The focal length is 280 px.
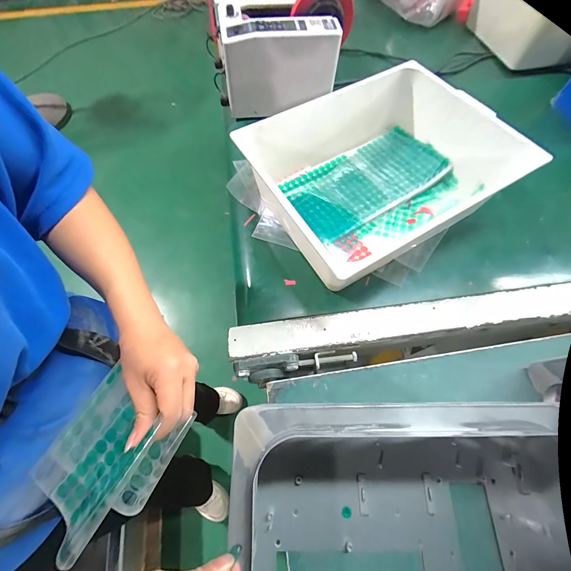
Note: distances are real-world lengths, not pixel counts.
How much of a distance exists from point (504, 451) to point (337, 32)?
691 millimetres

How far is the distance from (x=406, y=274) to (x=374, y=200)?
14.0cm

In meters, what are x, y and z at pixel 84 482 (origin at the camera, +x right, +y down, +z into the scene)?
(-0.177, 0.174, 0.246)

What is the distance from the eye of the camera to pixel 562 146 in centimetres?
56.8

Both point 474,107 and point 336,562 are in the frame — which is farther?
point 474,107

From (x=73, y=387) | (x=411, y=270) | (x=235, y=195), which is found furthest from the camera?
(x=235, y=195)

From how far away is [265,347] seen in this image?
392 mm

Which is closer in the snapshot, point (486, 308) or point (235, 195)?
point (486, 308)

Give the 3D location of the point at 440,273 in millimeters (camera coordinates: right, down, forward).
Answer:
(244, -19, 439)

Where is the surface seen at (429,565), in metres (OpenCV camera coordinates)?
(0.159, 0.310, 0.309)

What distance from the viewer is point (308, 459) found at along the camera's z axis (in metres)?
0.35

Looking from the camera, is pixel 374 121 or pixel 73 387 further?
pixel 374 121

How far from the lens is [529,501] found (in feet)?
1.07

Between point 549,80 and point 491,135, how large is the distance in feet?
1.66

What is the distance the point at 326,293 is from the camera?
16.95 inches

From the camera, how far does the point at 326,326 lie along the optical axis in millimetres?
403

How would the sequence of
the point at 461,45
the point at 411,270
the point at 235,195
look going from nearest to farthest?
the point at 411,270 < the point at 235,195 < the point at 461,45

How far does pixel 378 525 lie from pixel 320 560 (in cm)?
7.6

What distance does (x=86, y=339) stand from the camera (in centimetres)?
32.1

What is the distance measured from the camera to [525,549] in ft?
1.02

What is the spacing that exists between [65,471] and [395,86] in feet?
2.19

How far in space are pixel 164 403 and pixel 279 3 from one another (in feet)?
2.42

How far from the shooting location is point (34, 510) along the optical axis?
0.29 metres
